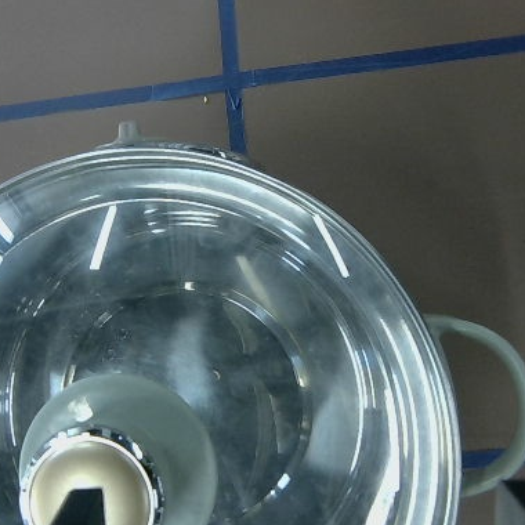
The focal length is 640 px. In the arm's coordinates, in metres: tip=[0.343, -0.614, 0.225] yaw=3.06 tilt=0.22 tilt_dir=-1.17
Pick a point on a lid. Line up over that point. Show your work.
Lid: pixel (156, 286)
Where the gripper would land: (306, 410)
Offset right in the picture ≈ -0.074 m
Offset up in the picture ≈ 0.063 m
Picture right, in the arm's axes = (cos(yaw), sin(yaw)) = (cos(3.06), sin(3.06)) = (-0.997, 0.082)
Picture up, in the arm's axes = (-sin(yaw), cos(yaw)) = (-0.082, -0.997)
Move = offset right · picture right + offset up · picture up = -0.074 · (-0.997, 0.082) + 0.063 · (-0.082, -0.997) = (0.069, -0.069) m
New position = tip + move = (0.343, -0.614) + (0.069, -0.069) = (0.412, -0.683) m
Distance to move = √(0.069² + (-0.069)²) = 0.098 m
Lined up already (within 0.02 m)? 0.098 ≥ 0.02, so no
